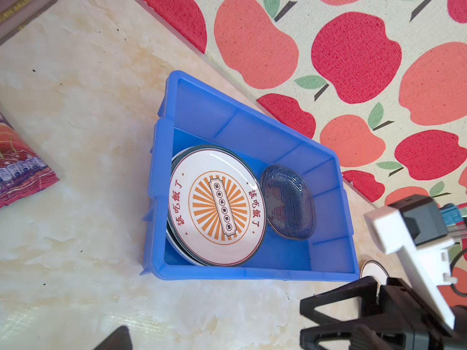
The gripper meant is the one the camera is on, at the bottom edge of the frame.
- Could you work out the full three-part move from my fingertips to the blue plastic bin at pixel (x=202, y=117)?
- left: 5.9 cm, up: 3.6 cm and forward: 32.5 cm
